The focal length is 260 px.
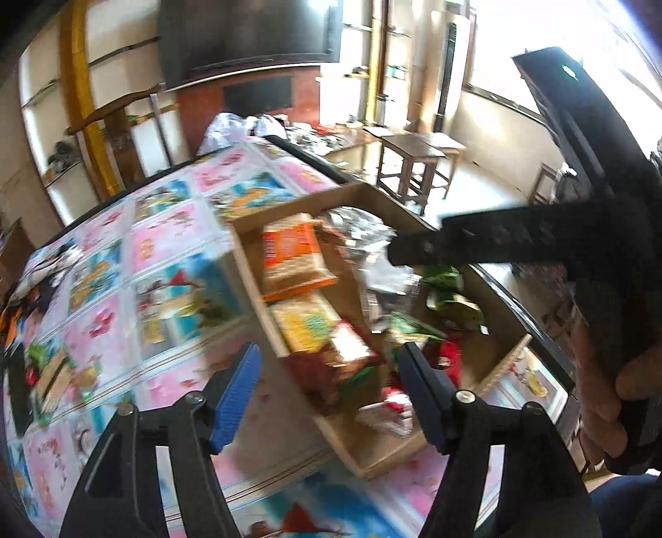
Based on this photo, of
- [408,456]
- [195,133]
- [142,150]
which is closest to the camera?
[408,456]

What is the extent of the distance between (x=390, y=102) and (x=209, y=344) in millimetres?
2342

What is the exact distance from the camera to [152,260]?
0.301m

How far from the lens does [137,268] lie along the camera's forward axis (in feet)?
0.952

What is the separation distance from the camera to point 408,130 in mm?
2329

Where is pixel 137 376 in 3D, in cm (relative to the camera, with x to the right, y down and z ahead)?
(-19.9, 10.1, 19.4)

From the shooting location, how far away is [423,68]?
6.124 feet

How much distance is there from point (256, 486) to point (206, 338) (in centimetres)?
15.1

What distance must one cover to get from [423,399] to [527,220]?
0.073 metres

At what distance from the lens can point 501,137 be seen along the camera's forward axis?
200.0 cm

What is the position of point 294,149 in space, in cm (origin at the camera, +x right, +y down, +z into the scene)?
(-8.0, -29.3, 52.4)

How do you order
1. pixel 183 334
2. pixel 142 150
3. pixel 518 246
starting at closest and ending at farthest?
pixel 518 246 < pixel 183 334 < pixel 142 150

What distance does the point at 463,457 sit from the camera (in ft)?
0.160

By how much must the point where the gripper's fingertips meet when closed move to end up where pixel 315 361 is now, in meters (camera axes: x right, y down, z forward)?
(-0.010, 0.022, 0.040)

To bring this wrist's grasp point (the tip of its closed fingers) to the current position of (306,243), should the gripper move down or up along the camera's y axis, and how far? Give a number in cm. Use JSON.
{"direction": "up", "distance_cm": 7.2}

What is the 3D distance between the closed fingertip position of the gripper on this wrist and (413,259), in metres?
0.064

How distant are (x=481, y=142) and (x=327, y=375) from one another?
10.365 feet

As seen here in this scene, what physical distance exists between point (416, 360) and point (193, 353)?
0.214 m

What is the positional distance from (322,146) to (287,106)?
1.542 feet

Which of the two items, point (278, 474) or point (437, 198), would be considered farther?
point (437, 198)

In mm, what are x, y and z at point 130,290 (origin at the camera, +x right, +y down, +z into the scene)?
(-267, 16, 264)

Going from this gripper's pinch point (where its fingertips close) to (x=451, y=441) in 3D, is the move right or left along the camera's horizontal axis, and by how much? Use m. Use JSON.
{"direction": "right", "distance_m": 0.038}

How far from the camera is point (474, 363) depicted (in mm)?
210

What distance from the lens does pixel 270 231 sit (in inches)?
11.69

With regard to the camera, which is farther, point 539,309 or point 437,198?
point 437,198

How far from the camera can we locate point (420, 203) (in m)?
1.611

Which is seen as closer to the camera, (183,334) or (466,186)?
(183,334)
